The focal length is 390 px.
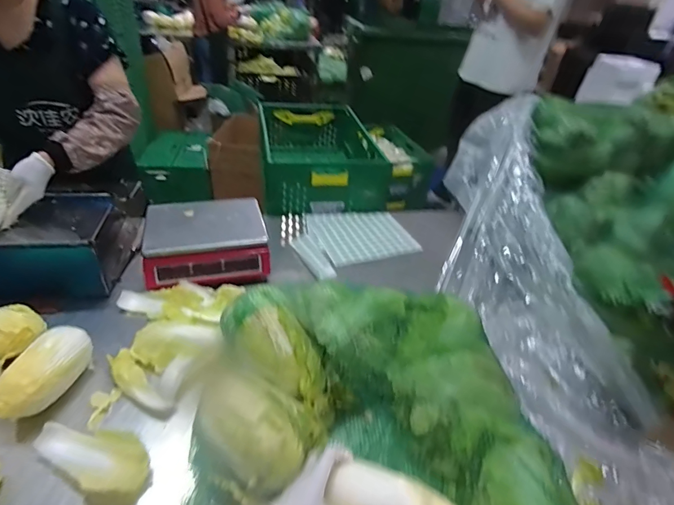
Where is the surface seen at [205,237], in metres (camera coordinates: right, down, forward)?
(-0.313, -0.035, 0.912)

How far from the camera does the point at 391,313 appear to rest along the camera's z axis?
0.737m

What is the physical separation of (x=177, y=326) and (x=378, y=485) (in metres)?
0.487

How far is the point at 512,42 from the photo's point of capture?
170.9cm

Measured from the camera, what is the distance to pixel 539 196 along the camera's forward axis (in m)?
0.947

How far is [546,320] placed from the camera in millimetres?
882

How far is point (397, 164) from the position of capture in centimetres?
214.2

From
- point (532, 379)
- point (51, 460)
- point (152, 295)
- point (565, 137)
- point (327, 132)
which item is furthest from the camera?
point (327, 132)

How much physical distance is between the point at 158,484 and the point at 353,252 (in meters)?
0.709

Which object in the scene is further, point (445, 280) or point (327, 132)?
point (327, 132)

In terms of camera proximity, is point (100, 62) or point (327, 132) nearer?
point (100, 62)

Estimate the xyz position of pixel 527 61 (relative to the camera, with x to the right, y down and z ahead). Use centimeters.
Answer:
(84.5, -85.0, 173.9)

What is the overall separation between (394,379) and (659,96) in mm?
1368

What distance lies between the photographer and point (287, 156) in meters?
1.726

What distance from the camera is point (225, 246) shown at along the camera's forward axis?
3.009 ft

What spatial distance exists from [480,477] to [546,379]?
0.982ft

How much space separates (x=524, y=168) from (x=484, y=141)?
0.986 ft

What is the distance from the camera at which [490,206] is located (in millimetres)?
969

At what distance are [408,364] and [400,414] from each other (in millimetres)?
85

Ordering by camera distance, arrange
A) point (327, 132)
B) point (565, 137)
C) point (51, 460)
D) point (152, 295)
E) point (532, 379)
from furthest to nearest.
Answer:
point (327, 132) → point (565, 137) → point (152, 295) → point (532, 379) → point (51, 460)

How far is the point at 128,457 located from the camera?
0.599 metres

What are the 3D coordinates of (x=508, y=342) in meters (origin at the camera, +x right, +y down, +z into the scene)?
(0.374, 0.197, 0.855)

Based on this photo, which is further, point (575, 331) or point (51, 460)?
point (575, 331)
